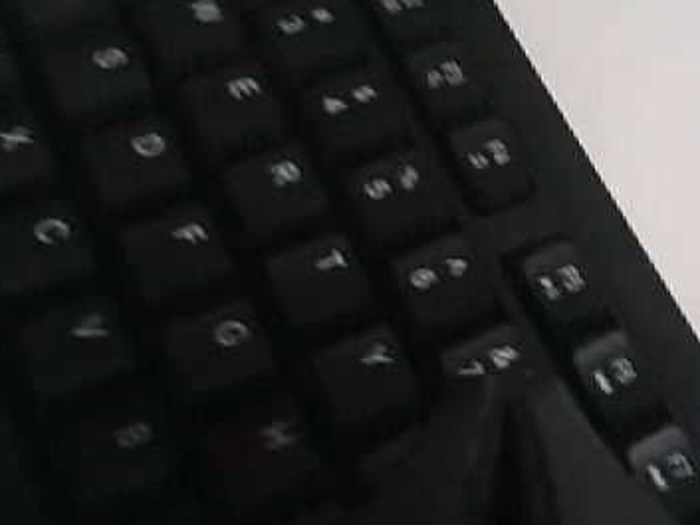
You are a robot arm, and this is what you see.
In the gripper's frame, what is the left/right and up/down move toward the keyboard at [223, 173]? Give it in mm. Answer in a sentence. The move is 48 mm to the left and 22 mm up.
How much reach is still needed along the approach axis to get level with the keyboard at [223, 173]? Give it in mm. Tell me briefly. Roughly 62 mm.
